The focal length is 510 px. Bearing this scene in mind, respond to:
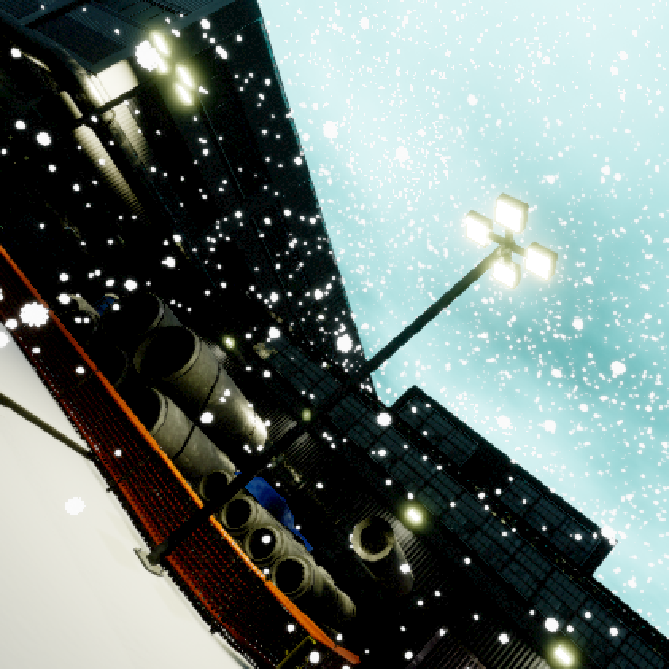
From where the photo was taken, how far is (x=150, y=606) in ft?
24.5

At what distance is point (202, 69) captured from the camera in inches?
930

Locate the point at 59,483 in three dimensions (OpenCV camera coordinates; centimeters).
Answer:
(-438, 247, 854)

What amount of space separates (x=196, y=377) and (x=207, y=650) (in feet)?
26.2

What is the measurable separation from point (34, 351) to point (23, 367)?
1150 mm

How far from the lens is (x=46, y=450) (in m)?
9.42

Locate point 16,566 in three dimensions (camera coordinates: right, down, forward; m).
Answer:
(-3.40, 2.55, 5.69)

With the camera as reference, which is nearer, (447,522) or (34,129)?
(447,522)

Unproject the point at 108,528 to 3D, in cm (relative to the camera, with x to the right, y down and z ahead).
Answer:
(-376, 333, 878)

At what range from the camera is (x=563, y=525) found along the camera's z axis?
1880 cm

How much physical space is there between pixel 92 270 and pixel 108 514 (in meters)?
17.9

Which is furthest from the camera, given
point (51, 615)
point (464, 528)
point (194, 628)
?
point (464, 528)

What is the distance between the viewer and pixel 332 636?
13897 mm

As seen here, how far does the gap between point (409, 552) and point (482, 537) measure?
257cm

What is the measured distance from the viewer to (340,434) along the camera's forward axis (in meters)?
20.1

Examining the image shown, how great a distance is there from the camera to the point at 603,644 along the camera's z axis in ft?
45.1

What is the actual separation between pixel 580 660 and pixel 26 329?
58.9ft

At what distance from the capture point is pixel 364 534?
12.7 metres

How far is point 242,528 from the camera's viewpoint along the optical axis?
12637 millimetres

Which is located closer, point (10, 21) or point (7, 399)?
point (7, 399)

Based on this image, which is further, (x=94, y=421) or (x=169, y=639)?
(x=94, y=421)

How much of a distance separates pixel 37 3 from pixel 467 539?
31.7 meters

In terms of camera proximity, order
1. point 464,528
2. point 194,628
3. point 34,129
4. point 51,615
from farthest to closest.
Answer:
point 34,129 > point 464,528 > point 194,628 > point 51,615
